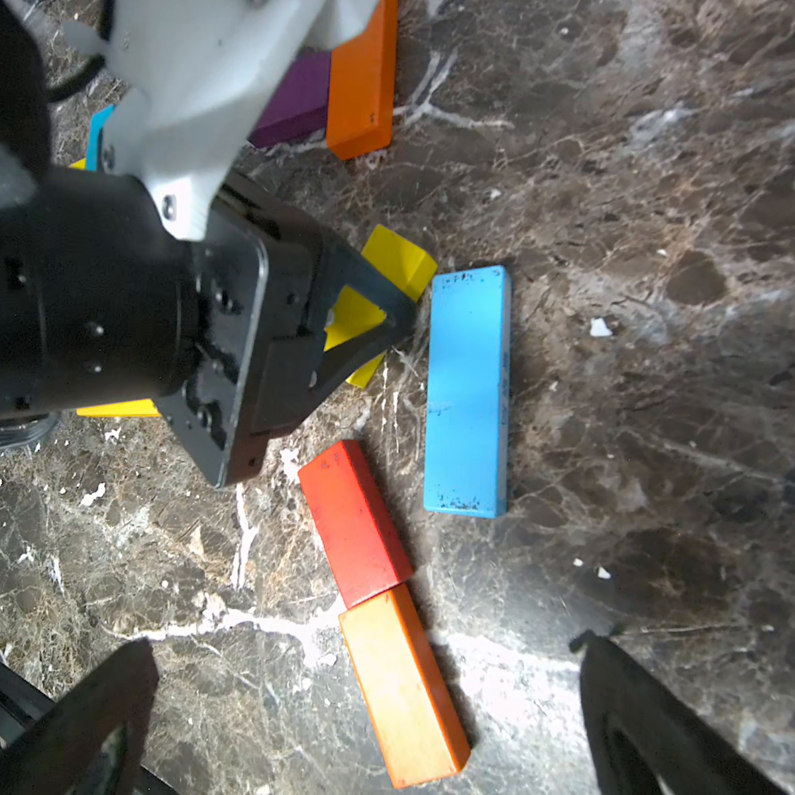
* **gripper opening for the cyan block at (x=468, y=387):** 0.030 meters.
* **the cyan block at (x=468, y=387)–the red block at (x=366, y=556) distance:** 0.075 meters.
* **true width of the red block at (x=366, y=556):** 0.032 meters.
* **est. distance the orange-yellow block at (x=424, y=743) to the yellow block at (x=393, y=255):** 0.176 meters.
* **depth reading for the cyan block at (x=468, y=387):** 0.166 meters.
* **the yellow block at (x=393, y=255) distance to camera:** 0.189 meters.
